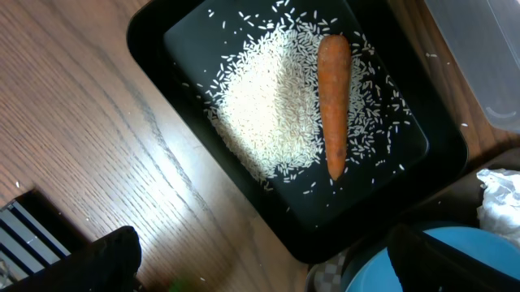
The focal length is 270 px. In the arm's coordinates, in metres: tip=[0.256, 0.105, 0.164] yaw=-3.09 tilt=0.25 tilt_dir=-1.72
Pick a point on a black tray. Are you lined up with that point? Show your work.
Black tray: pixel (177, 37)
Where the gripper would land: (252, 144)
Error right in the picture ≈ -0.068 m
Error up in the picture ≈ 0.099 m
Picture right, in the arm's axes = (cos(yaw), sin(yaw)) = (cos(-3.09), sin(-3.09)) = (-0.999, -0.052)
Picture up, in the arm's axes = (-sin(yaw), cos(yaw)) = (0.052, -0.999)
Move = error right × picture right + error up × picture up = -0.068 × (-0.999, -0.052) + 0.099 × (0.052, -0.999) = (0.073, -0.095) m
New position = tip + move = (0.256, 0.105) + (0.073, -0.095) = (0.329, 0.010) m
Length of the move = √(0.073² + (-0.095)²) = 0.120 m
Lined up (within 0.02 m)? 0.120 ≥ 0.02, so no
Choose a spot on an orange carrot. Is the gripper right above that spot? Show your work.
Orange carrot: pixel (335, 49)
Where the gripper would land: (252, 144)
Error right in the picture ≈ 0.068 m
Error up in the picture ≈ 0.086 m
Picture right, in the arm's axes = (cos(yaw), sin(yaw)) = (cos(-3.09), sin(-3.09)) = (-0.999, -0.052)
Picture up, in the arm's axes = (-sin(yaw), cos(yaw)) = (0.052, -0.999)
Move = error right × picture right + error up × picture up = 0.068 × (-0.999, -0.052) + 0.086 × (0.052, -0.999) = (-0.063, -0.089) m
New position = tip + move = (0.256, 0.105) + (-0.063, -0.089) = (0.193, 0.016) m
Length of the move = √((-0.063)² + (-0.089)²) = 0.109 m
Lined up (within 0.02 m)? 0.109 ≥ 0.02, so no
